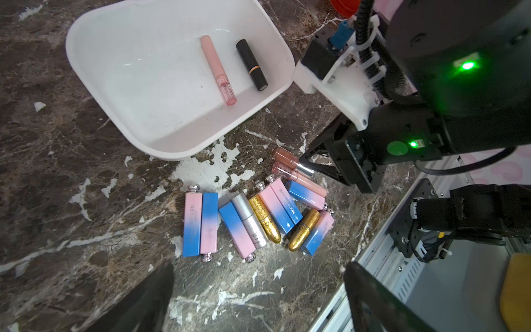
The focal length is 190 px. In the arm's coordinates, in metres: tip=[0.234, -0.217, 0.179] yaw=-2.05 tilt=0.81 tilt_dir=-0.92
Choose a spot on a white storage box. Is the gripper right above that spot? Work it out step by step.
White storage box: pixel (86, 72)
Where the gripper would land: (209, 239)
Gap right in the picture: about -0.133 m
Gap up in the picture: about 0.153 m
Picture right, in the arm's axes = (cos(yaw), sin(yaw)) = (cos(-2.05), sin(-2.05)) = (-0.461, -0.887)
Picture up, in the arm's axes = (-sin(yaw), cos(yaw)) = (0.887, -0.461)
Move = gap right * picture right + gap up * picture up = -0.133 * (-0.461, -0.887) + 0.153 * (0.887, -0.461) = (0.197, 0.047) m
Goal = tip + move = (0.234, -0.217) + (0.197, 0.047) = (0.431, -0.170) m
Distance to move = sqrt(0.197^2 + 0.047^2) = 0.203 m
Lined up (within 0.02 m)? 0.203 >= 0.02, so no
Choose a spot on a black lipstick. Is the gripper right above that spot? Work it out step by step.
Black lipstick: pixel (251, 65)
Where the gripper would land: (209, 239)
Gap right in the picture: about 0.051 m
Gap up in the picture: about 0.249 m
Picture right, in the arm's axes = (cos(yaw), sin(yaw)) = (cos(-2.05), sin(-2.05)) = (-0.461, -0.887)
Picture up, in the arm's axes = (-sin(yaw), cos(yaw)) = (0.887, -0.461)
Move = gap right * picture right + gap up * picture up = 0.051 * (-0.461, -0.887) + 0.249 * (0.887, -0.461) = (0.197, -0.160) m
Goal = tip + move = (0.234, -0.217) + (0.197, -0.160) = (0.431, -0.377) m
Distance to move = sqrt(0.197^2 + (-0.160)^2) = 0.254 m
Lined up (within 0.02 m)? 0.254 >= 0.02, so no
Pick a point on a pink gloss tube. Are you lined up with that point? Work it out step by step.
Pink gloss tube: pixel (218, 70)
Where the gripper would land: (209, 239)
Gap right in the picture: about -0.002 m
Gap up in the picture: about 0.225 m
Picture right, in the arm's axes = (cos(yaw), sin(yaw)) = (cos(-2.05), sin(-2.05)) = (-0.461, -0.887)
Picture up, in the arm's axes = (-sin(yaw), cos(yaw)) = (0.887, -0.461)
Move = gap right * picture right + gap up * picture up = -0.002 * (-0.461, -0.887) + 0.225 * (0.887, -0.461) = (0.200, -0.102) m
Goal = tip + move = (0.234, -0.217) + (0.200, -0.102) = (0.434, -0.319) m
Distance to move = sqrt(0.200^2 + (-0.102)^2) = 0.225 m
Lined up (within 0.02 m)? 0.225 >= 0.02, so no
